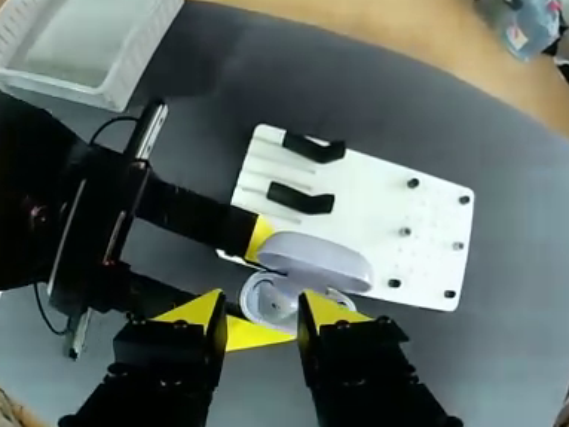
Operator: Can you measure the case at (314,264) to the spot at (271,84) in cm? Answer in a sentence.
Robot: It's about 32.0 centimeters.
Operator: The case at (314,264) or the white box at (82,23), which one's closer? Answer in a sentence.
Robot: The case is closer.
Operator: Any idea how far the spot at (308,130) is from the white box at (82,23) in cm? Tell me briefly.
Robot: Just about 42.1 centimeters.
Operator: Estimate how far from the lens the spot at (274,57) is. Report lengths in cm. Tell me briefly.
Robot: Around 38.6 centimeters.
